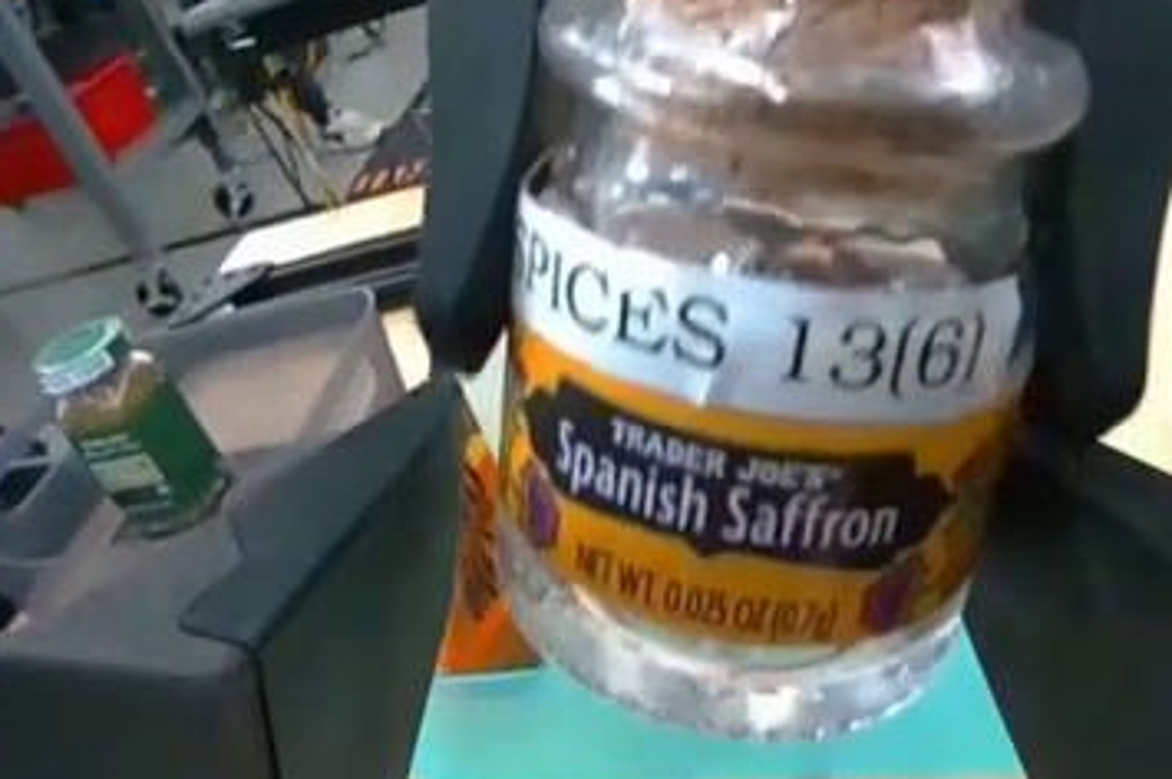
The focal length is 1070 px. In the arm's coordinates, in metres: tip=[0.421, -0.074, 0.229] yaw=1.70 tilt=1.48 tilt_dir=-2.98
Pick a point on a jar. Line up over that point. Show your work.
Jar: at (770, 325)
Where the gripper would land: (699, 424)
Error right in the picture ≈ 0.010 m
Error up in the picture ≈ -0.034 m, ignoring height (the point only appears above the landing spot because of the viewpoint)
Picture right, in the arm's axes = (cos(yaw), sin(yaw)) = (cos(1.70), sin(1.70)) = (-0.129, 0.992)
Picture up, in the arm's axes = (-sin(yaw), cos(yaw)) = (-0.992, -0.129)
Move = error right × picture right + error up × picture up = 0.010 × (-0.129, 0.992) + (-0.034) × (-0.992, -0.129) = (0.032, 0.014) m
New position = tip + move = (0.421, -0.074) + (0.032, 0.014) = (0.453, -0.060) m
Distance to move = √(0.032² + 0.014²) = 0.035 m
Lined up already (within 0.02 m)? 0.035 ≥ 0.02, so no
